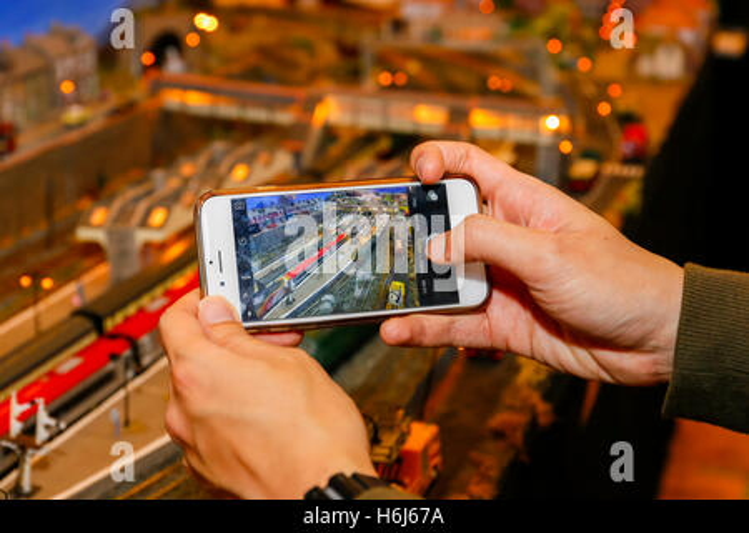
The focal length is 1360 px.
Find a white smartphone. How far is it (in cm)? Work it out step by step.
Position in the image: (335, 252)
Endpoints: (198, 252), (481, 265)
Size in the image = sqrt((481 - 198)^2 + (265 - 252)^2) = 283 px
Physical size: about 13.7 cm
Distance from the camera = focal length * physical size / size in the image = 1360 * 13.7 / 283 = 65.8 cm
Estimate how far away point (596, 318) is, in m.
0.660
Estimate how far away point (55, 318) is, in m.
0.850
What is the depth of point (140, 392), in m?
0.784
